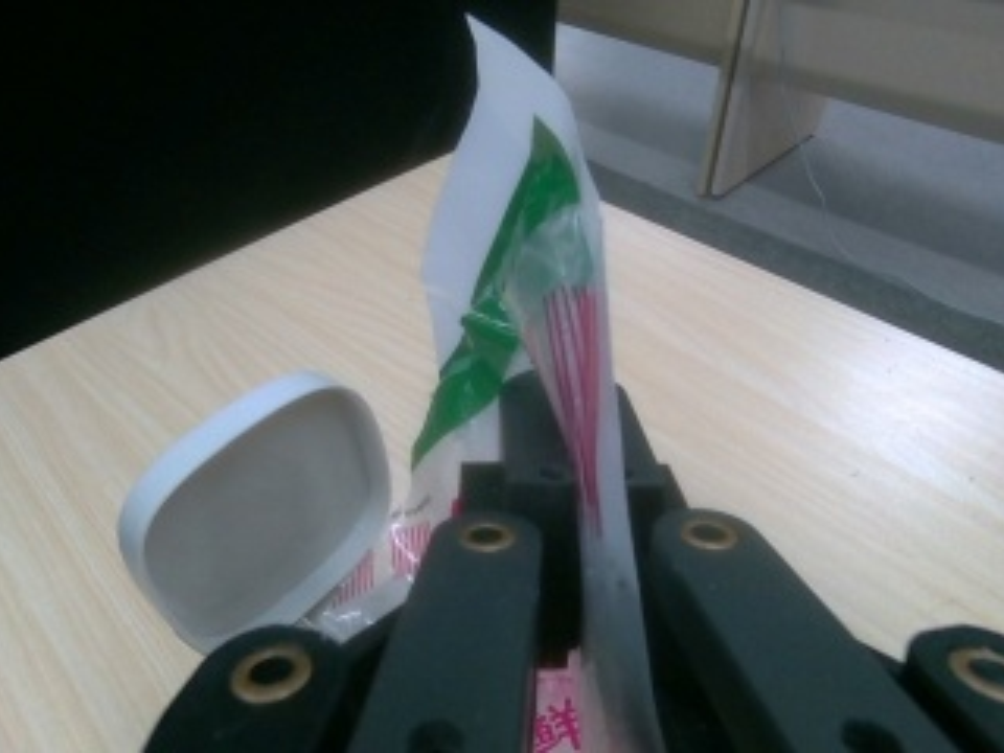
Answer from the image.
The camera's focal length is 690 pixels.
The white lid less wide than 4 inches? Write 1 for yes and 0 for no.
1
From the camera, how far is the white lid in inches?
~7.1 inches.
